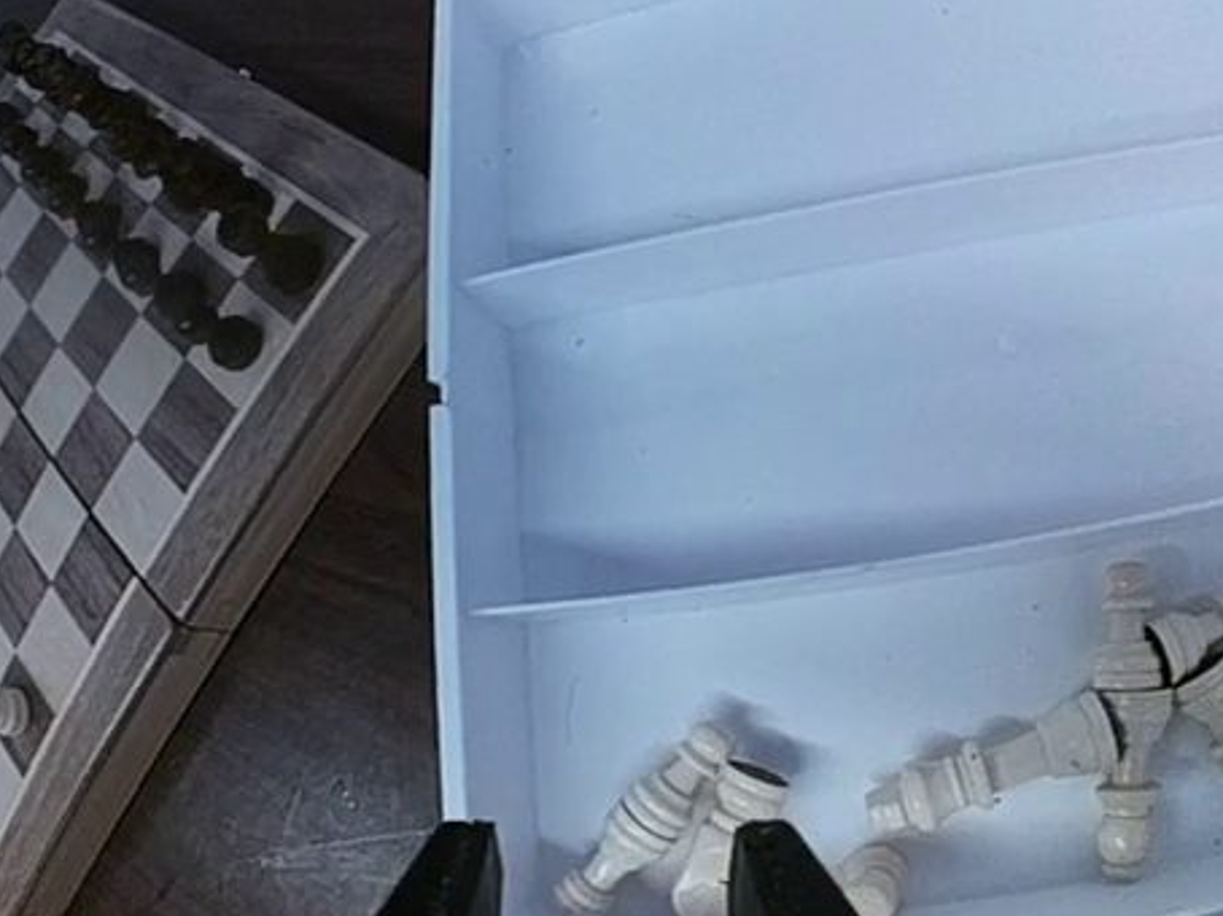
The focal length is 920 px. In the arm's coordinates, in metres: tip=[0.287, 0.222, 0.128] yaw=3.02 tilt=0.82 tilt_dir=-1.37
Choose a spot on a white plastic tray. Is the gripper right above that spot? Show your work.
White plastic tray: pixel (941, 224)
Spot straight below the gripper: (772, 780)
Error right in the picture ≈ 0.052 m
Error up in the picture ≈ 0.125 m
Picture right, in the arm's axes = (cos(yaw), sin(yaw)) = (cos(3.02), sin(3.02)) = (-0.993, 0.121)
Picture up, in the arm's axes = (-sin(yaw), cos(yaw)) = (-0.121, -0.993)
Move = error right × picture right + error up × picture up = 0.052 × (-0.993, 0.121) + 0.125 × (-0.121, -0.993) = (-0.067, -0.118) m
Target = tip + move = (0.287, 0.222) + (-0.067, -0.118) = (0.220, 0.104) m
Length of the move = √((-0.067)² + (-0.118)²) = 0.136 m
Lined up (within 0.02 m)? 0.136 ≥ 0.02, so no
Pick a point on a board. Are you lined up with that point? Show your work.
Board: pixel (60, 505)
Spot straight below the gripper: (772, 780)
Error right in the picture ≈ -0.217 m
Error up in the picture ≈ 0.075 m
Picture right, in the arm's axes = (cos(yaw), sin(yaw)) = (cos(3.02), sin(3.02)) = (-0.993, 0.121)
Picture up, in the arm's axes = (-sin(yaw), cos(yaw)) = (-0.121, -0.993)
Move = error right × picture right + error up × picture up = -0.217 × (-0.993, 0.121) + 0.075 × (-0.121, -0.993) = (0.206, -0.101) m
Target = tip + move = (0.287, 0.222) + (0.206, -0.101) = (0.493, 0.121) m
Length of the move = √(0.206² + (-0.101)²) = 0.229 m
Lined up (within 0.02 m)? 0.229 ≥ 0.02, so no
